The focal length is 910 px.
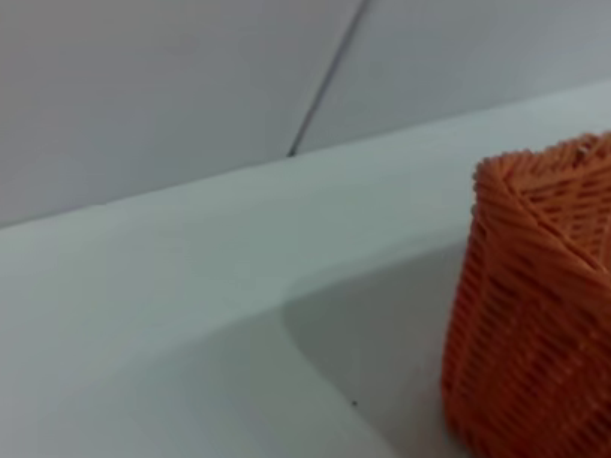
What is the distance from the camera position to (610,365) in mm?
267

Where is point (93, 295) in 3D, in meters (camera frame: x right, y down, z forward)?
(-0.076, 0.024, 0.323)

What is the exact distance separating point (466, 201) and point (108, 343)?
234mm

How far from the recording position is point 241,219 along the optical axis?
392 millimetres

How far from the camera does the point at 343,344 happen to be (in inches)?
13.93

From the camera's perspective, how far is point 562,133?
0.59 metres

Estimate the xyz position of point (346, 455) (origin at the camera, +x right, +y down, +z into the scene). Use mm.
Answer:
(14, 77, 309)

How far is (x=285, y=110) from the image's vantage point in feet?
1.36

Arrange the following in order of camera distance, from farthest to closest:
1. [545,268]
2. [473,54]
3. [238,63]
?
[473,54], [238,63], [545,268]

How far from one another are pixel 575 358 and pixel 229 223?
0.534 feet

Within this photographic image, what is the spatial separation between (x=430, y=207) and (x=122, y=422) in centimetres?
22.5

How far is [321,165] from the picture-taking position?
17.77 inches

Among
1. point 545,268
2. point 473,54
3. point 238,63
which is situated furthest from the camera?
point 473,54

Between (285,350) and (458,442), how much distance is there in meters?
0.07

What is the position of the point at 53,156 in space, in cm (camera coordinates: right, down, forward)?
(-9.1, -2.6, 32.7)

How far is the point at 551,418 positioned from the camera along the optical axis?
0.29 m

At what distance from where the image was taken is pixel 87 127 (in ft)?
1.08

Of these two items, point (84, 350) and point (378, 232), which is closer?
point (84, 350)

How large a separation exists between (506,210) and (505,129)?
0.29m

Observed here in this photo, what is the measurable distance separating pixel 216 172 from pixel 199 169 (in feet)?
0.04

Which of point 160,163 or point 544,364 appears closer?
point 544,364

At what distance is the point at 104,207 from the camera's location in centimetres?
36.4

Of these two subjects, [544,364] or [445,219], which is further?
[445,219]
